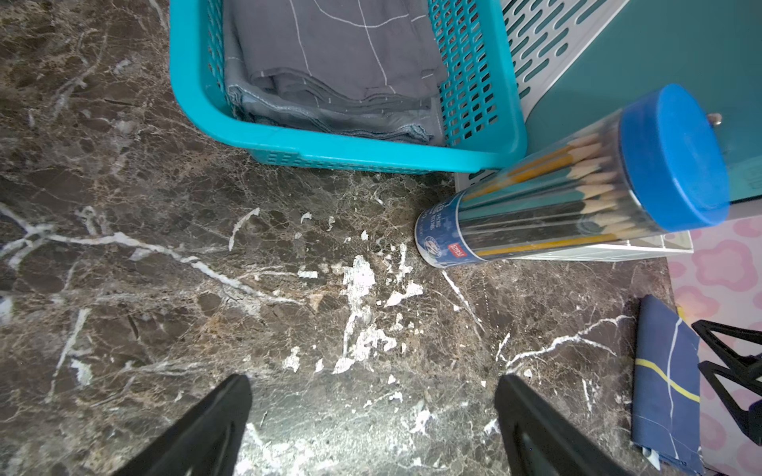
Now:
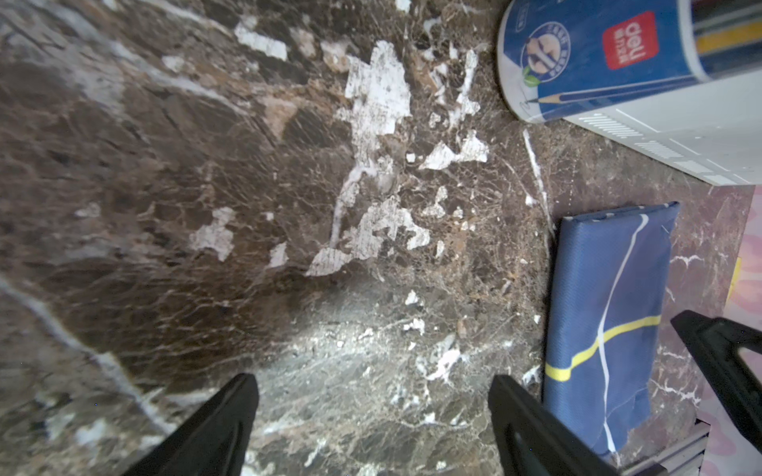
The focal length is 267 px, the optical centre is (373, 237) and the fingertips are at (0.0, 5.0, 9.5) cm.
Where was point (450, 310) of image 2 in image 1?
[417, 384]
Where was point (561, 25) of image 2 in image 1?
[433, 238]
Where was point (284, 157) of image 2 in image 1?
[319, 318]
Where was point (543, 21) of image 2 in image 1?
[427, 235]
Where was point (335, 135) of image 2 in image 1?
[341, 302]
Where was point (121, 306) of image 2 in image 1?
[256, 399]
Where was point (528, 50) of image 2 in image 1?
[426, 244]
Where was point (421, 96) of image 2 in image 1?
[379, 272]
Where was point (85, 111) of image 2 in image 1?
[247, 319]
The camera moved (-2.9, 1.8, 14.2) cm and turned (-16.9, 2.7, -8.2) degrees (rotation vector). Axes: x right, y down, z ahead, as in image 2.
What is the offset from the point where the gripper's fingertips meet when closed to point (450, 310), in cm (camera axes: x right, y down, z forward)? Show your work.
In image 1: (417, 384)
Lens distortion: small
With the camera's turn undone = (417, 384) rotated by (16.9, -2.7, 8.2) degrees = (386, 296)
Disparity in x = 386 - 450 = -64 px
Pixels from centre = 386 - 373 = 13 px
Depth = (focal length · move right - pixels from centre · move ahead) / disparity = (267 · (-2.9) - 13 · 14.2) / (-64) = (-774.3 - 184.6) / (-64) = -958.9 / (-64) = 15.0 cm
Right of the camera ≈ 4.4 cm
Down from the camera ≈ 3.8 cm
Offset = (right, down, depth) - fingertips = (4.4, 3.8, 15.0) - (0.0, 5.0, 9.5) = (4.4, -1.2, 5.5) cm
Between the fingers? no
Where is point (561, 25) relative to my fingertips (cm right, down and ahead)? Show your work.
In image 1: (433, 238)
Lens distortion: small, but non-square pixels can throw off triangulation
Depth ≈ 11.4 cm
Right of the camera ≈ 8.1 cm
Down from the camera ≈ -8.5 cm
Offset = (right, down, depth) - fingertips = (8.1, -8.5, 11.4) - (0.0, 5.0, 9.5) = (8.1, -13.5, 1.9) cm
Between the fingers? no
